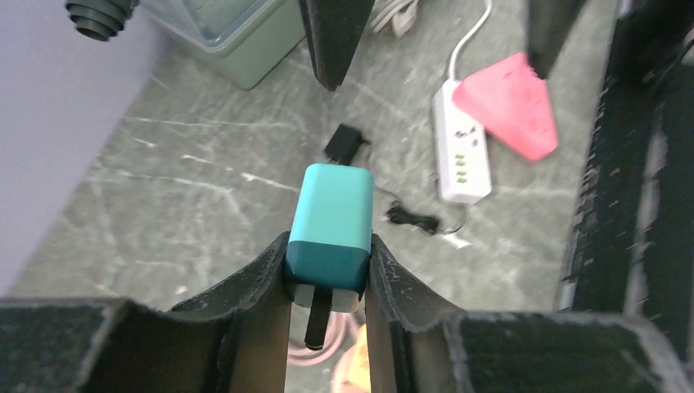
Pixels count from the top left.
If you measured straight from pixel (76,152) to the teal adapter located at (330,225) with a ruler, what would you get? ~62.2 cm
If you measured straight from pixel (523,285) to pixel (687,152) with a ruler, what would you get? ~24.9 cm
If you measured straight from pixel (628,251) to pixel (48,137) with a ruler, what would you get? ~77.9 cm
